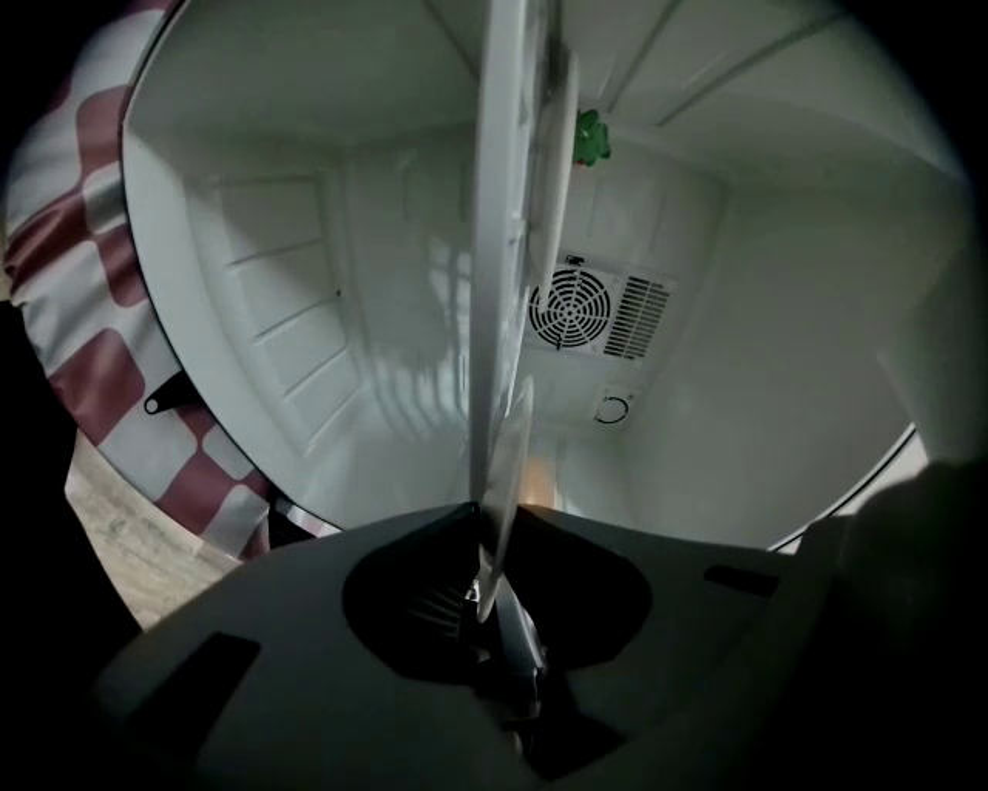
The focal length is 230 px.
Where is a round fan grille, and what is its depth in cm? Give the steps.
Pixel: (578, 311)
Edges: (541, 336), (598, 279)
Size in the image = √((598 - 541)² + (336 - 279)²) = 81 px
Actual size ≈ 8.0 cm
Depth = focal length × actual size / size in the image = 230 × 8.0 / 81 = 22.7 cm
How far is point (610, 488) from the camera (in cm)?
25.6
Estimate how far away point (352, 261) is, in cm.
22.1
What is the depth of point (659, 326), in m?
0.21
